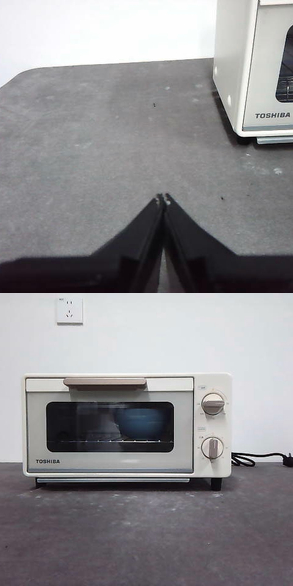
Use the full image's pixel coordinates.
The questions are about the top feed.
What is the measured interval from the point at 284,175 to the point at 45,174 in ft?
0.95

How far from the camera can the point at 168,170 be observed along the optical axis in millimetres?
342

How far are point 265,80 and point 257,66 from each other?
0.070 feet

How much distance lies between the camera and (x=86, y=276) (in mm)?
53

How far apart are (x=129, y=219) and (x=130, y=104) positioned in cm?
28.4

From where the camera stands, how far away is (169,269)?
0.11 meters

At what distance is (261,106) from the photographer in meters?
0.32

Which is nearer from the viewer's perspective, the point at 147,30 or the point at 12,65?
the point at 147,30

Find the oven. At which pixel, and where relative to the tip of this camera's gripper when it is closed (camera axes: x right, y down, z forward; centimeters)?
(280,67), offset (13.8, -11.5, 17.3)

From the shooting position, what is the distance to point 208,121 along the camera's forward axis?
43.8 centimetres

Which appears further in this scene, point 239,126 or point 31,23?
point 31,23

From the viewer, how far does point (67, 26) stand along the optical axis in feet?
2.28

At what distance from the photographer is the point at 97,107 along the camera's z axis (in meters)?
0.52

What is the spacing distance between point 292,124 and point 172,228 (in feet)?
0.98

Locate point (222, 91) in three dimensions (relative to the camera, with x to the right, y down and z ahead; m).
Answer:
(0.116, -0.084, 0.417)

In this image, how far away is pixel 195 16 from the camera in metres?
0.68

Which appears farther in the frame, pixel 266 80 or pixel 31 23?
pixel 31 23

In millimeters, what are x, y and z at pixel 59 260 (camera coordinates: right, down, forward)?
(-18, 23, 57)
